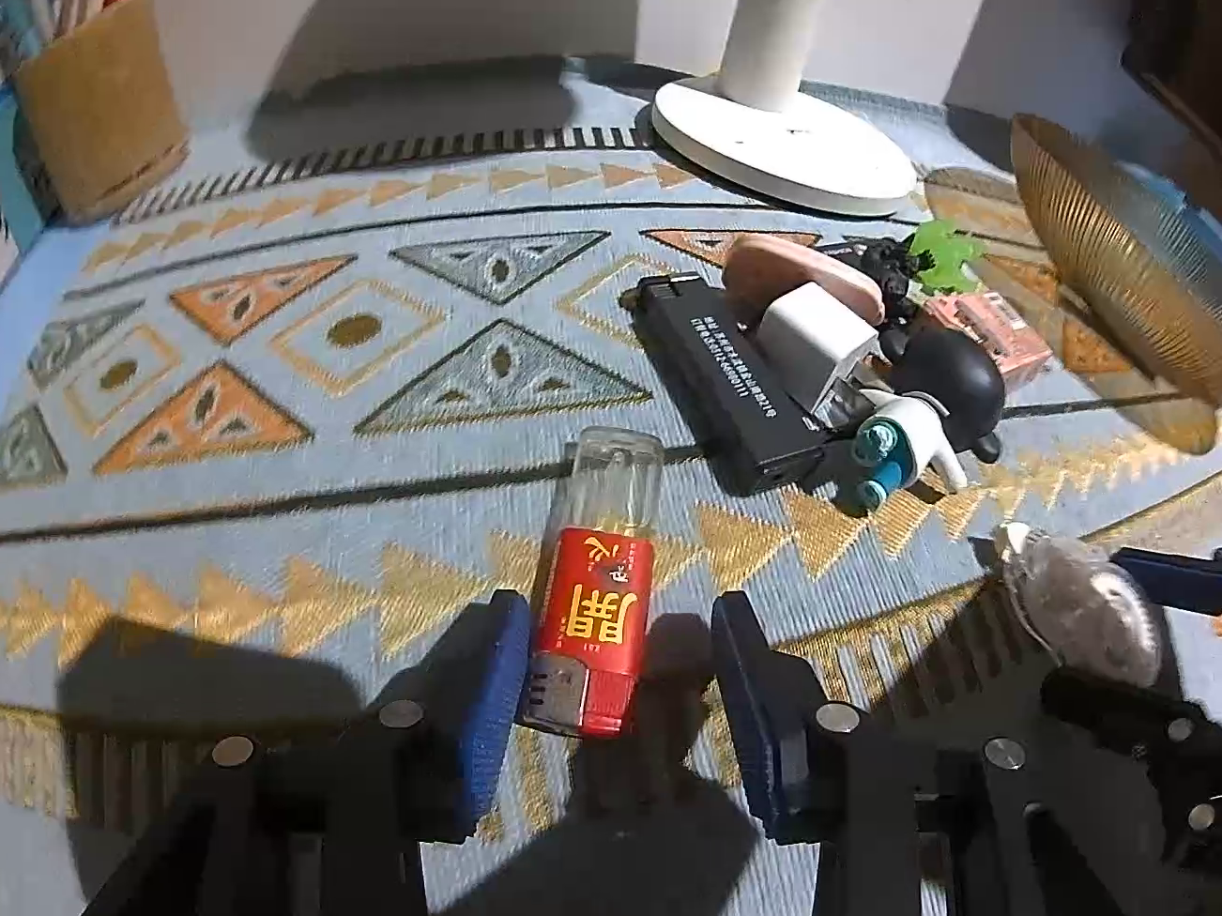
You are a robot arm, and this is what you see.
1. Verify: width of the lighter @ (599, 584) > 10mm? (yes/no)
yes
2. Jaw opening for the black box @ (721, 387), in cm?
Maybe 2.9cm.
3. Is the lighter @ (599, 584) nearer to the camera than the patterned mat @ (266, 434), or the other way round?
The lighter.
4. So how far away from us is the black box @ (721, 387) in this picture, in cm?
The camera is 15.8cm from the black box @ (721, 387).
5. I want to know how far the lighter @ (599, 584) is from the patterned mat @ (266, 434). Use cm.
About 10.7cm apart.
